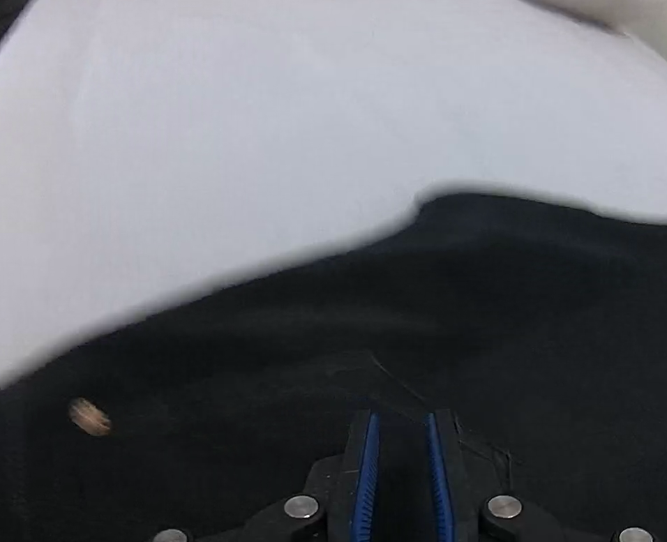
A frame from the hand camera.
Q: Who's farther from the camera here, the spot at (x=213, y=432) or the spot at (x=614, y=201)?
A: spot at (x=614, y=201)
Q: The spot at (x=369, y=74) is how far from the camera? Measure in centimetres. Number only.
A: 38.8
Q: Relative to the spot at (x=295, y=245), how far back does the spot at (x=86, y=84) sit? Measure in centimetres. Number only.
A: 8.1
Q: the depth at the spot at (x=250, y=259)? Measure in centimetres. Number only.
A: 22.7
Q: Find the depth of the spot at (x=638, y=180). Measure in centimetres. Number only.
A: 38.0
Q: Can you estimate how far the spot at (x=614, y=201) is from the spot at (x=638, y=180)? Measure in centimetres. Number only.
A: 8.7
